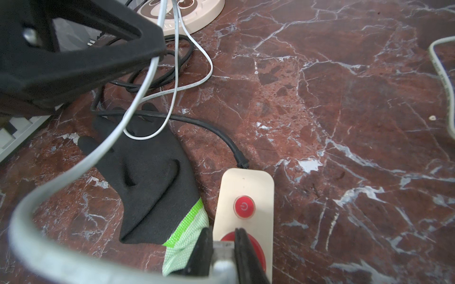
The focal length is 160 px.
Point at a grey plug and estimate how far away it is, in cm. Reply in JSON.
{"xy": [222, 248], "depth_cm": 7.7}
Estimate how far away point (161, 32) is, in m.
0.110
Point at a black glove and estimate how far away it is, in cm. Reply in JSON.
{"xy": [147, 172], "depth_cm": 18.7}
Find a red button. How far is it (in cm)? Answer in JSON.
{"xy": [243, 206], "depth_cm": 12.9}
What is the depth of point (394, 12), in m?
0.243
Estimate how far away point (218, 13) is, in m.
0.343
